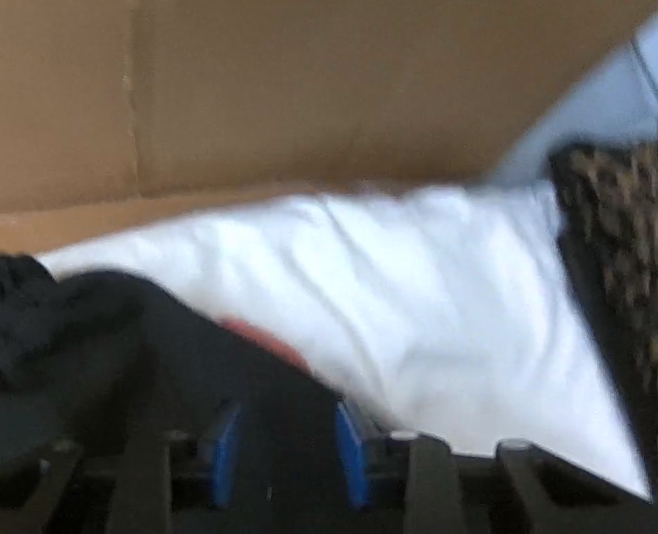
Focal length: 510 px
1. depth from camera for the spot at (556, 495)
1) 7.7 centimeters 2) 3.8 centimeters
1
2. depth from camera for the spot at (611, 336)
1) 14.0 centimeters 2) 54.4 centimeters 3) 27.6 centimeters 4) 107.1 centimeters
3
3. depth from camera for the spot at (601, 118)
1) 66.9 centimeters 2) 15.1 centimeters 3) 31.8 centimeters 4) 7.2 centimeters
3
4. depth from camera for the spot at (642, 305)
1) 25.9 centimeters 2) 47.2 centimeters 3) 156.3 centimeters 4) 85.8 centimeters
1
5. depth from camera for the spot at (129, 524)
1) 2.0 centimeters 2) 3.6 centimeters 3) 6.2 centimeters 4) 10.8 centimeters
3
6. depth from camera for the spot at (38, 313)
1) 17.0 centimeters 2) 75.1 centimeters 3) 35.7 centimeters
1
